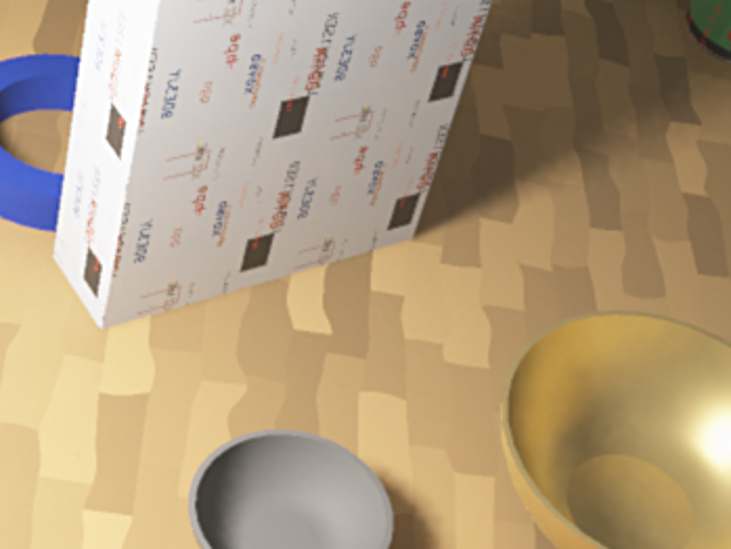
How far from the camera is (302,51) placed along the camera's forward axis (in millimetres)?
769

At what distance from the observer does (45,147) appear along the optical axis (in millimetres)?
915

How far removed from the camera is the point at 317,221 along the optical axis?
2.845 ft

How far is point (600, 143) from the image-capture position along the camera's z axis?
1.024 meters

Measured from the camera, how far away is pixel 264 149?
80.4 centimetres

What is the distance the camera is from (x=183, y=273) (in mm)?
838

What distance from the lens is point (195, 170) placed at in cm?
78.8

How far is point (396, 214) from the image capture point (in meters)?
0.902
